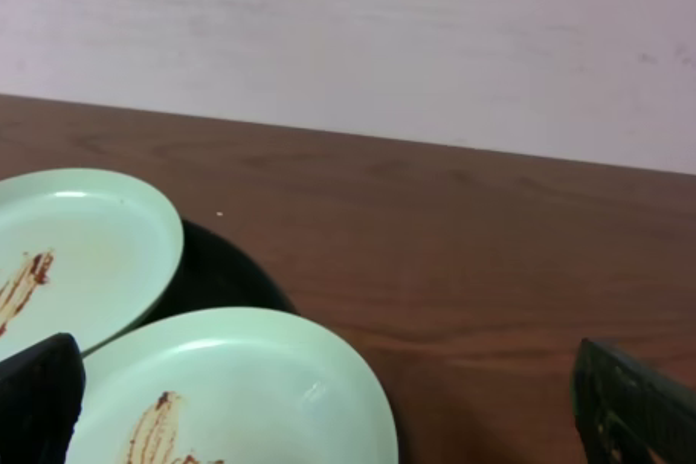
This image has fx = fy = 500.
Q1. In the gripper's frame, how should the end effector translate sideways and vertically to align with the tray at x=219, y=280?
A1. Left by 7.4 cm and down by 12.9 cm.

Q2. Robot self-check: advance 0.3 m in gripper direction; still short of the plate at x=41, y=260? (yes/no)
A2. No.

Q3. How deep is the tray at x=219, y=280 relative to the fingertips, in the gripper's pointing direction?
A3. Approximately 22.7 cm.

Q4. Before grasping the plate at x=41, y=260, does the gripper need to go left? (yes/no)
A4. Yes.

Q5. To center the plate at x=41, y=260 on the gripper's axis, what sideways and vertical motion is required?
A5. Left by 19.3 cm and down by 10.8 cm.

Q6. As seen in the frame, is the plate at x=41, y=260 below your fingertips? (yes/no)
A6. No.

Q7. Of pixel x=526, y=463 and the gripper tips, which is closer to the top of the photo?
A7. The gripper tips.

